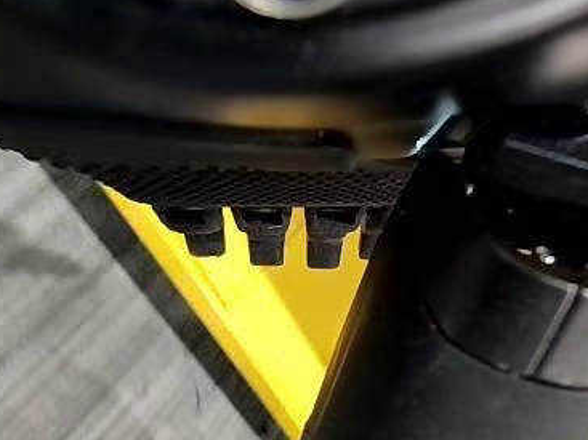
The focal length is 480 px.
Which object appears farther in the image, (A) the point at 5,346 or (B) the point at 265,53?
(A) the point at 5,346

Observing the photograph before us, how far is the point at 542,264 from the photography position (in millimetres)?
61

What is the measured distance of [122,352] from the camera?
681mm

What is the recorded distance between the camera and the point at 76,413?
625mm

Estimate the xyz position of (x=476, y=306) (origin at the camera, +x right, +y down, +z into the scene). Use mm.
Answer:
(24, 12, 63)

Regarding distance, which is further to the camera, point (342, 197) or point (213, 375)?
point (213, 375)

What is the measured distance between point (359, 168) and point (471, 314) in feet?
0.104

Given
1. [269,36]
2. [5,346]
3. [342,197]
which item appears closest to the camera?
[269,36]

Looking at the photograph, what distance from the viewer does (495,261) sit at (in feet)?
0.201

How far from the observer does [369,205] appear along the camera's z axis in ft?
0.330

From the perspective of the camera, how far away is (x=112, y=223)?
0.693 metres

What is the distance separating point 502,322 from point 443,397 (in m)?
0.015

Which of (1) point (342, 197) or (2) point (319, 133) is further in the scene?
(1) point (342, 197)

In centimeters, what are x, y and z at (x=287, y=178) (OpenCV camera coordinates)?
(-0.1, -0.7, 8.8)

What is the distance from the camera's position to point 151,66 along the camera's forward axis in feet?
0.192

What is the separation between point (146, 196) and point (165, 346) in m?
0.682

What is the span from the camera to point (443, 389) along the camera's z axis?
68 mm

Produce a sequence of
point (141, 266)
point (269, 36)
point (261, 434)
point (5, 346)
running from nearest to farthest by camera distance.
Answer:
point (269, 36), point (5, 346), point (141, 266), point (261, 434)

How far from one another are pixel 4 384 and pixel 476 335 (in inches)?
25.84

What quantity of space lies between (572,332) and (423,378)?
0.021 m

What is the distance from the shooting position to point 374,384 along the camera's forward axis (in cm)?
7.5

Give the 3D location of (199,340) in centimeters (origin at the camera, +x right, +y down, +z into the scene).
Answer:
(-15.4, 19.5, 77.3)

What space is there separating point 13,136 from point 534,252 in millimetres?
70
